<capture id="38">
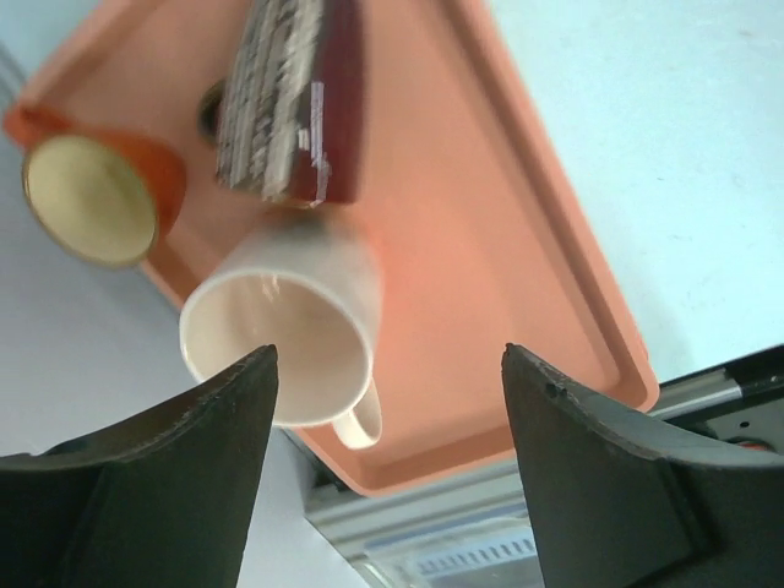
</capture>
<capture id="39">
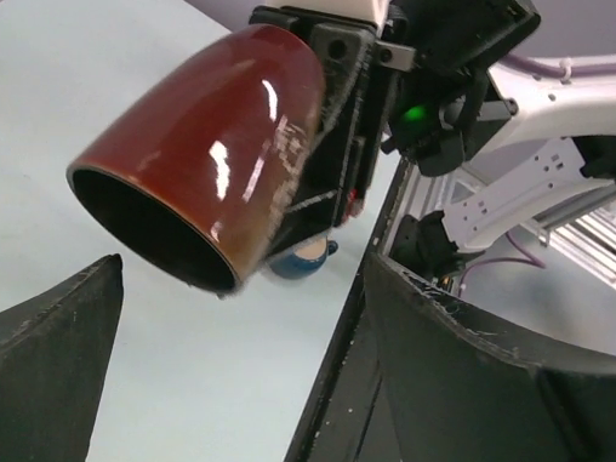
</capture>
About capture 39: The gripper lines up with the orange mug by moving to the left.
